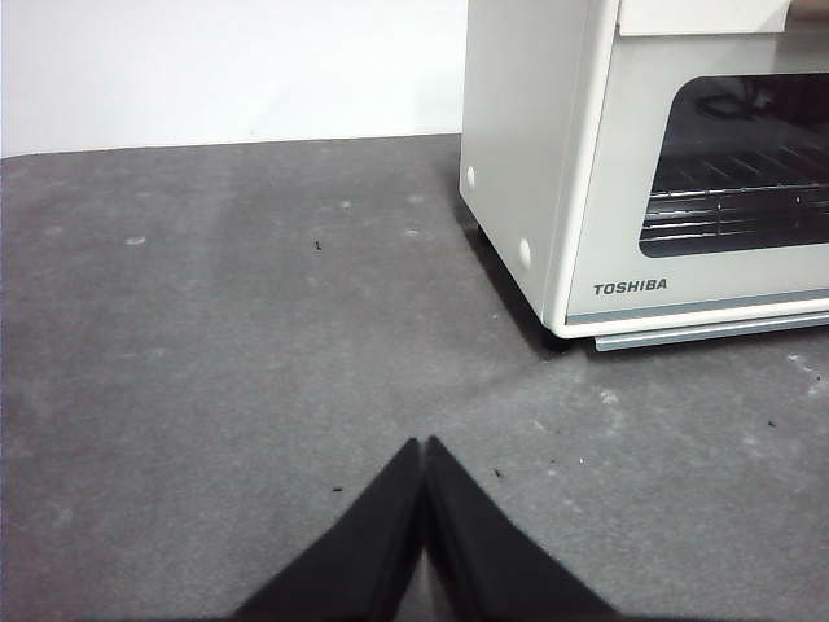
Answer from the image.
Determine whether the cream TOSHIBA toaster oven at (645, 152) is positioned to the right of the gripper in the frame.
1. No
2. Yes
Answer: 2
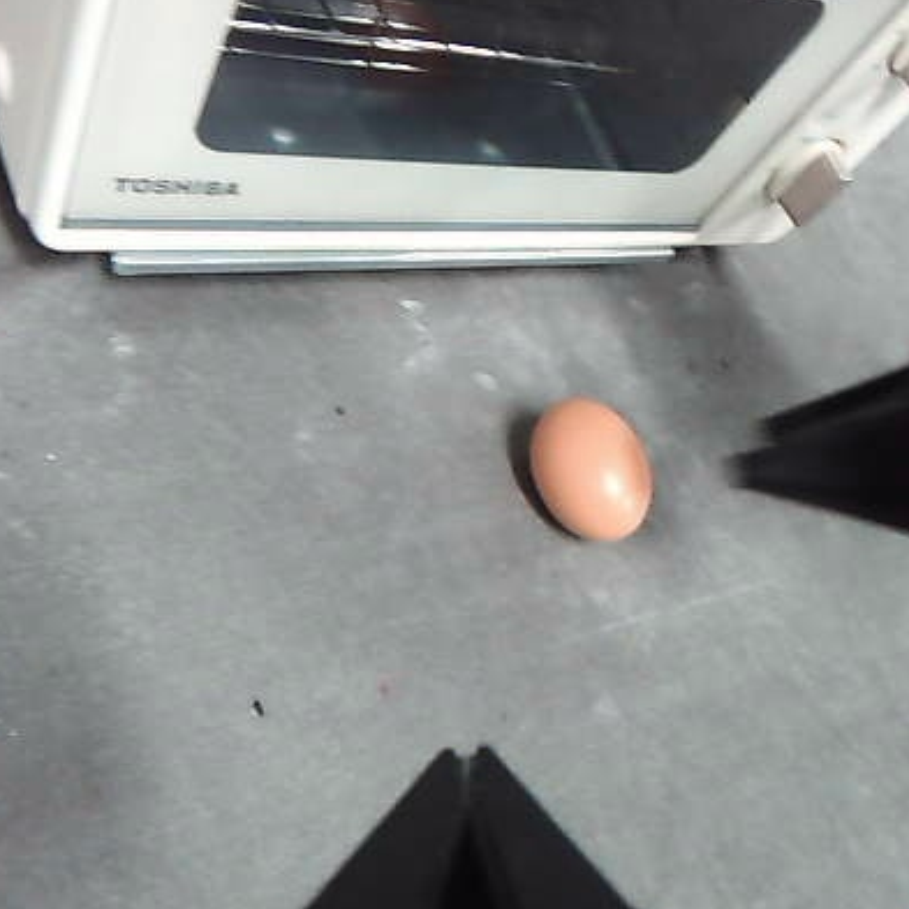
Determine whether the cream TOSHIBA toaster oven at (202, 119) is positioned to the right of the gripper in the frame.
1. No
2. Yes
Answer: 1
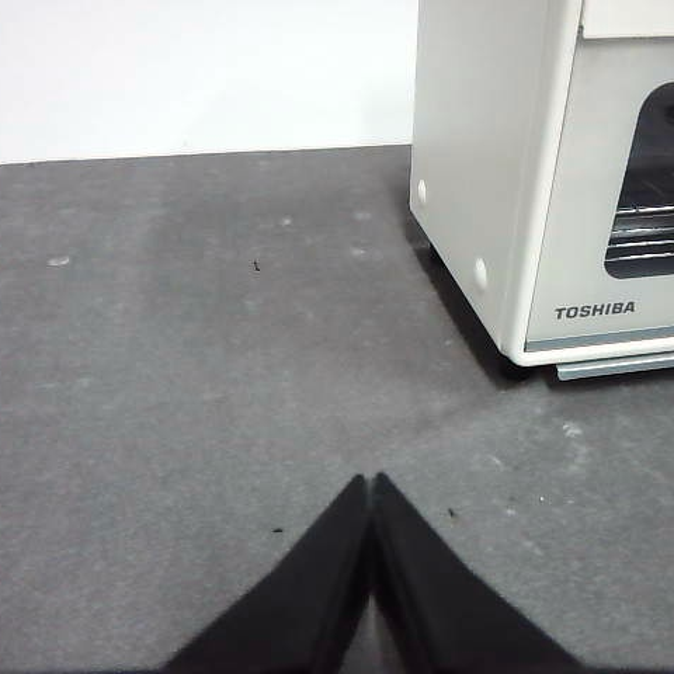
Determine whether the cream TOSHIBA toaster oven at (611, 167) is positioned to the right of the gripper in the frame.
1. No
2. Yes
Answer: 2
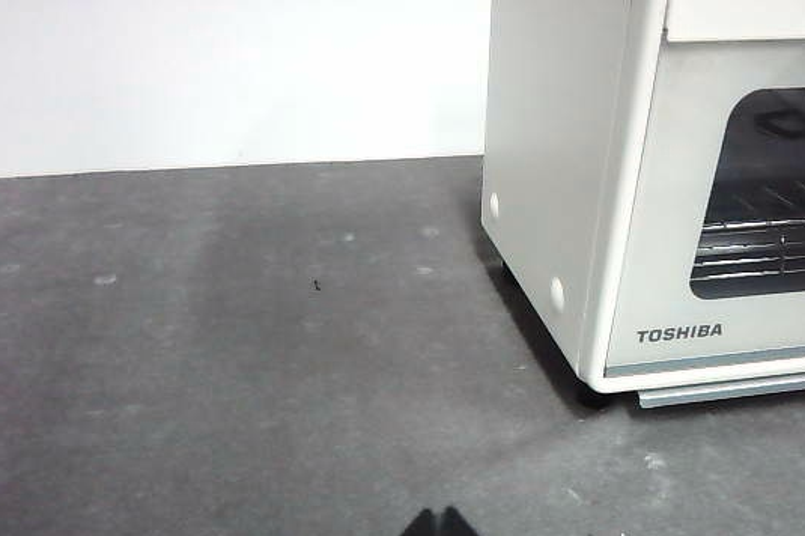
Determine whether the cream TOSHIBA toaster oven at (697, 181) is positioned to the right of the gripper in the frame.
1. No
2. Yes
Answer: 2
